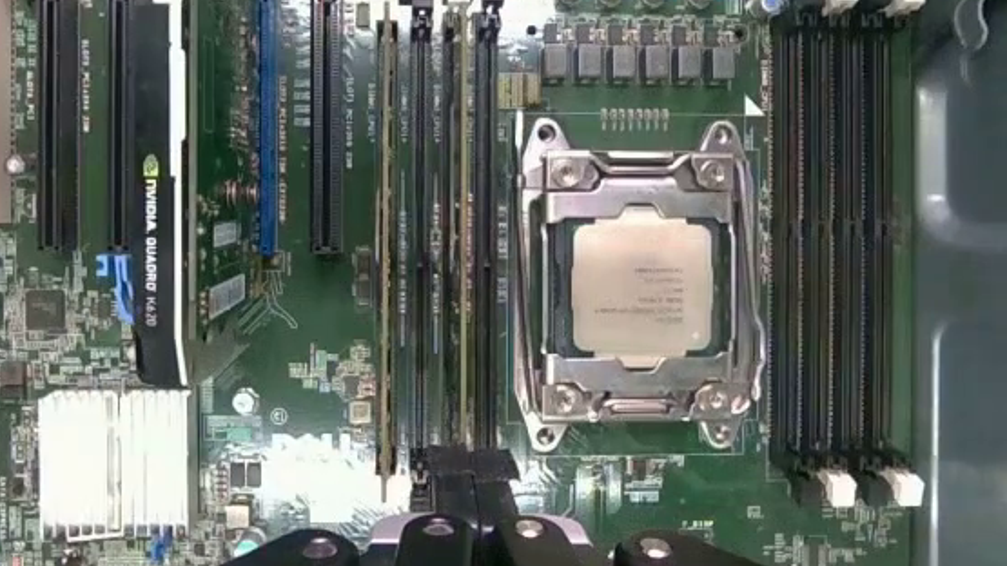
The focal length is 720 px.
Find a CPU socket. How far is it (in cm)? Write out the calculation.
Location: (637, 283)
Edges: (513, 283), (756, 278)
Span in the image = sqrt((756 - 513)**2 + (283 - 278)**2) = 243 px
Actual span ~ 7.6 cm
Depth = focal length * actual span / span in the image = 720 * 7.6 / 243 = 22.5 cm
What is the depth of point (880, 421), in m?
0.22
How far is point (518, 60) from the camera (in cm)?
22.4
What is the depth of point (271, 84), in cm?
21.9
